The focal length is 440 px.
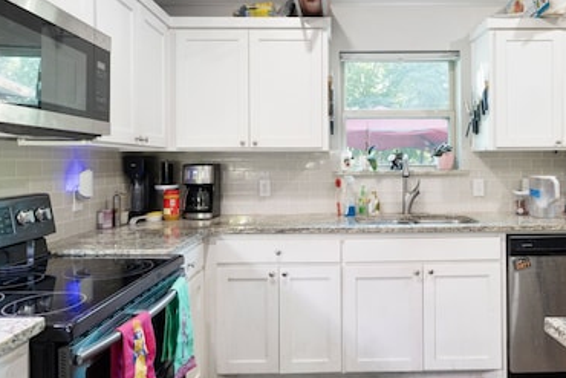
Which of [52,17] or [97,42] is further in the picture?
[97,42]

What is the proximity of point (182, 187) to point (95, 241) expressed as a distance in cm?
103

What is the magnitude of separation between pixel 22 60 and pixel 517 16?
8.72ft

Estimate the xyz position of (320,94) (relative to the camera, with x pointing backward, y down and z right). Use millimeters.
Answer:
(-2818, -608, 251)

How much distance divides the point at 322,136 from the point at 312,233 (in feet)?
2.17

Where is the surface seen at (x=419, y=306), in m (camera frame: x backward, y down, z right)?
(-2.50, 0.68, 0.80)

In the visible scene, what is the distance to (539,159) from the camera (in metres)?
3.00

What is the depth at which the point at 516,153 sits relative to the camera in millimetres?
3028

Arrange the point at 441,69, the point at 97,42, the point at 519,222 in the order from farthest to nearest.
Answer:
the point at 441,69
the point at 519,222
the point at 97,42

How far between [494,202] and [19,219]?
281cm

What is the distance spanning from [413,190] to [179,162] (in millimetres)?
1685

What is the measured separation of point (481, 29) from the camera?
2.76 meters

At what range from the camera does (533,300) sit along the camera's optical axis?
95.3 inches

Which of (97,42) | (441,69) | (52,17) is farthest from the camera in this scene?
(441,69)

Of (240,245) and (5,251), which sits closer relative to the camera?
(5,251)

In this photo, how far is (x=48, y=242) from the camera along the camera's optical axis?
7.26 feet

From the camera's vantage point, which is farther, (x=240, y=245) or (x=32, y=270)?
(x=240, y=245)

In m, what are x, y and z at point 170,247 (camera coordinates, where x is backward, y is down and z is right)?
(-2.07, 0.26, -0.49)

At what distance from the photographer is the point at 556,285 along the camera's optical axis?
2404mm

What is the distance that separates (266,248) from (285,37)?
133cm

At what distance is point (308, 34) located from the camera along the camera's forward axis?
2800mm

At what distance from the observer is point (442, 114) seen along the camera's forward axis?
124 inches

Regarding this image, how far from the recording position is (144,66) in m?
2.53
